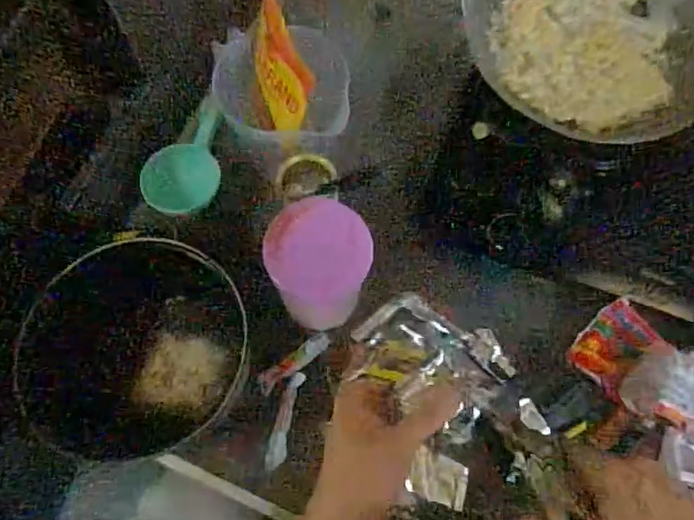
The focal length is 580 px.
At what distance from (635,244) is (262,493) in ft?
1.726

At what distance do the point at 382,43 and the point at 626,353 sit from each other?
18.46 inches

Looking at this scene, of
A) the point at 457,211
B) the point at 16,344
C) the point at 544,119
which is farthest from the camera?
the point at 16,344

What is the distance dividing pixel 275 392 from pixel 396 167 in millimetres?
302

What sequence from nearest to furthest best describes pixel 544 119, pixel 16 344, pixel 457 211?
pixel 544 119
pixel 457 211
pixel 16 344

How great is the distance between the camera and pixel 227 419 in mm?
693

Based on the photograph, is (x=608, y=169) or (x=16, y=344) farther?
(x=16, y=344)

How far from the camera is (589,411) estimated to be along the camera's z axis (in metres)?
0.690

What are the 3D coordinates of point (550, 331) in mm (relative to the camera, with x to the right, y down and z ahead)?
(250, 87, 703)

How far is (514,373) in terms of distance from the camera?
2.296 ft

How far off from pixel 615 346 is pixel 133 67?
0.675 meters

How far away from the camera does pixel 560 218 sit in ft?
2.284

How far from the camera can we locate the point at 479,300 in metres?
0.712

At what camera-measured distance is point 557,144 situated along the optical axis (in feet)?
2.226

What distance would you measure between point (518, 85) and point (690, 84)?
0.191m

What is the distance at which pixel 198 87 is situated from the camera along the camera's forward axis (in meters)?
0.753

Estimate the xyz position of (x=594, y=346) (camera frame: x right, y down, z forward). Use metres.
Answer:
(0.301, 0.104, 0.699)

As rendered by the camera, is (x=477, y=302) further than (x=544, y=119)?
Yes

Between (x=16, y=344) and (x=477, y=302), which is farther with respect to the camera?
(x=16, y=344)

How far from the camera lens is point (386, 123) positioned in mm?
670

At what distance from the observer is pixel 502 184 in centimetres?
69.9

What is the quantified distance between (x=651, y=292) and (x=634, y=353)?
0.077 metres

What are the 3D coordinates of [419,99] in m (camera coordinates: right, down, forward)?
(0.085, -0.187, 0.674)
